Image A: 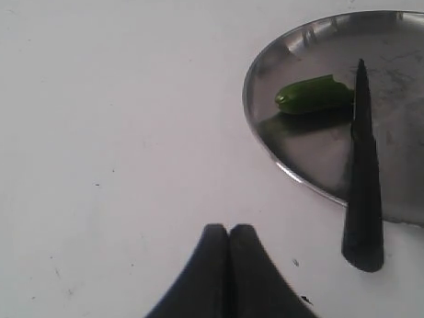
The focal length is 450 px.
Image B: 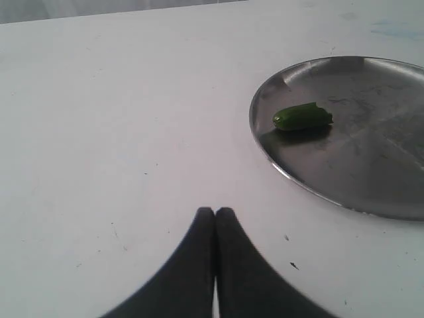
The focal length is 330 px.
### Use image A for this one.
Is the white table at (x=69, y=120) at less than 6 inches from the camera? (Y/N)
N

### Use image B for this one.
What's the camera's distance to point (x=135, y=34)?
23.2 inches

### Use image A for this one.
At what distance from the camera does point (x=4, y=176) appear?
12.9 inches

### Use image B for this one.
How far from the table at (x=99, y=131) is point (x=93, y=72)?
6.1 inches

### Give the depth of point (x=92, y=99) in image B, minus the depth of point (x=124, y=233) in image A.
5.6 inches

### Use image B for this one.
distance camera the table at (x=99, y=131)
14.5 inches

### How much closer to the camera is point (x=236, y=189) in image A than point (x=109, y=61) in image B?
8.2 inches

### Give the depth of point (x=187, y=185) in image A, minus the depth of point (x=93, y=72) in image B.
-6.9 inches

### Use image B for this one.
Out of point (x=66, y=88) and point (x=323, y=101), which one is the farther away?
Point (x=66, y=88)

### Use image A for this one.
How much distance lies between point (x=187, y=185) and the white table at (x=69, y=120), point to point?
5.0 inches

